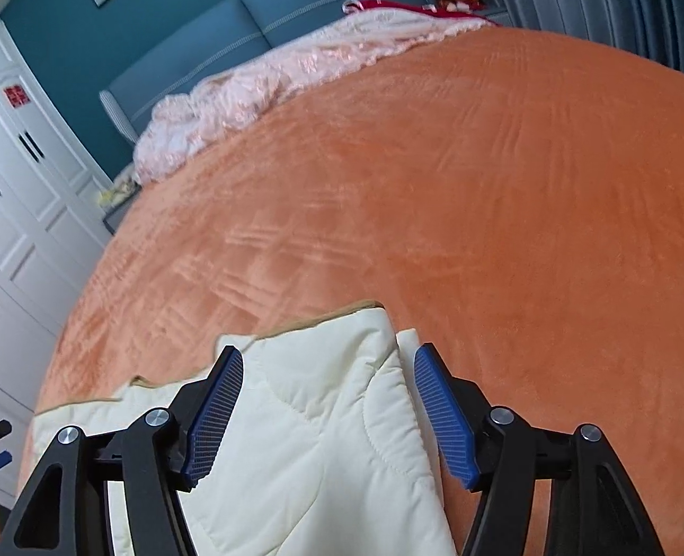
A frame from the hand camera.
Which of the two, pixel (127, 29) or pixel (526, 121), is further from the camera? Tell me briefly.
Of pixel (127, 29) and pixel (526, 121), the more distant from the viewpoint is pixel (127, 29).
Distance, pixel (141, 241) to pixel (242, 480)? Tell me briefly.
Pixel (141, 241) and pixel (242, 480) are 79.6 cm apart.
Depth to pixel (242, 480), please. Tell me briefly.
Measured from the camera, pixel (242, 480) is 20.4 cm away.
How far does the camera sit from pixel (552, 81)? Tell me briefly.
The z-distance from the camera to pixel (552, 81) is 45.7 cm.
Which has the larger depth value, pixel (287, 109) or pixel (141, 241)? Tell me briefly.
Of pixel (287, 109) and pixel (141, 241), the one sitting further away is pixel (287, 109).
distance from camera to pixel (117, 154)? Tell me briefly.
Looking through the camera, pixel (117, 154) is about 167.3 cm away.
Measure how far pixel (526, 121) and pixel (287, 109) are from each other. Tell me briefly.
The Euclidean distance from pixel (526, 121) to pixel (287, 109) measures 85.0 cm.
Not the pixel distance, the real one: how far is pixel (117, 154) from pixel (552, 81)? Tell me briefly.
Straight-line distance, pixel (117, 154) to pixel (552, 81): 226.5 cm.
